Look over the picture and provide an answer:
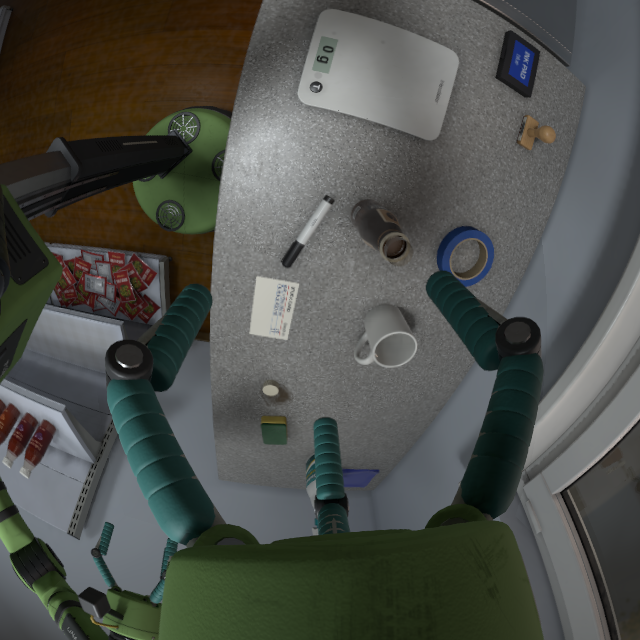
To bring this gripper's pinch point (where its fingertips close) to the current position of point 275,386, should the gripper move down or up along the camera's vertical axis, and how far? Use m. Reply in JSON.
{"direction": "down", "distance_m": 0.135}

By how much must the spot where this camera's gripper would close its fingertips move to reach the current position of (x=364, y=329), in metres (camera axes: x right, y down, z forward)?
(0.087, 0.008, 0.438)

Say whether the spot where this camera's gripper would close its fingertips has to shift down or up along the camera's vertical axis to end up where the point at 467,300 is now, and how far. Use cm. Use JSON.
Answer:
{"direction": "up", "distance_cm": 1.8}

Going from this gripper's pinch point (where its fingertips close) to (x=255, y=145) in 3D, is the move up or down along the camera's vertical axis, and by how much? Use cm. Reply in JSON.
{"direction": "up", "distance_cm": 27.1}

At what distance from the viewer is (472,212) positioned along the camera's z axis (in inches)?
17.29

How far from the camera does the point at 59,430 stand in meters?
0.63

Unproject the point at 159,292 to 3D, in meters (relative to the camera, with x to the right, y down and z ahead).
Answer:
(-0.840, -0.144, 1.349)

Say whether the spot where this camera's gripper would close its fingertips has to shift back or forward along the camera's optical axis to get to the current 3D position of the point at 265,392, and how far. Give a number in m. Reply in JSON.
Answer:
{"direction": "forward", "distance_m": 0.500}

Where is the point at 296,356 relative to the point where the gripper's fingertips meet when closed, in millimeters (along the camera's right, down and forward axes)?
(-50, 65, 468)

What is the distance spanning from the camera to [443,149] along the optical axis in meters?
0.38

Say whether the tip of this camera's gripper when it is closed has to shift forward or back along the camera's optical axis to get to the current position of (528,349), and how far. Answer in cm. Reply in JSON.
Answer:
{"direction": "back", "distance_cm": 6.8}

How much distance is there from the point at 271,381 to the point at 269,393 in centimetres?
3.0

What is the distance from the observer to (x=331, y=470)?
129mm

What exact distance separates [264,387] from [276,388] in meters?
0.03

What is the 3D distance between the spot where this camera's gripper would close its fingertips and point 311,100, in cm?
37.1

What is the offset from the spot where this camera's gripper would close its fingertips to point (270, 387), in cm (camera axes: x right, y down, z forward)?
(-11.0, 13.8, 49.1)

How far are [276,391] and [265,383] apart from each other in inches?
1.21

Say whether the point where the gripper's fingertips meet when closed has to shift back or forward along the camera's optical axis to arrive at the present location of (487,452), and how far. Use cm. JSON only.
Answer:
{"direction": "back", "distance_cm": 7.7}

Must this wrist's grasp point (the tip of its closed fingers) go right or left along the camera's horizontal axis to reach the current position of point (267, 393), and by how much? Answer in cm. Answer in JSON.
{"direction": "left", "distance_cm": 12.0}

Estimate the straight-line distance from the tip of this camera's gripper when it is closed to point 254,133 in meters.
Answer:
0.38
